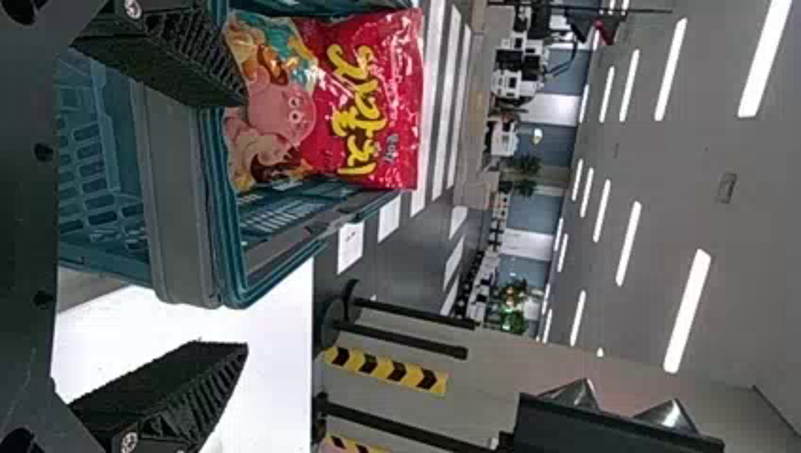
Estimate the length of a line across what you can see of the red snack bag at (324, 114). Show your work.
Actual span ≈ 13.8 cm
Edges: (323, 24), (325, 173)
Span in pixels = √((325 - 323)² + (173 - 24)²) = 149 px
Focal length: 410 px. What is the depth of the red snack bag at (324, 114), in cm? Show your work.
Distance from the camera = focal length × actual span / span in pixels = 410 × 13.8 / 149 = 38.0 cm
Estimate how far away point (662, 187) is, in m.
4.93
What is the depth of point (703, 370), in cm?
326.7
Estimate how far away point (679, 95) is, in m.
4.90
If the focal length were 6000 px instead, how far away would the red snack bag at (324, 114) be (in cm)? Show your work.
Distance from the camera = focal length × actual span / span in pixels = 6000 × 13.8 / 149 = 555.7 cm
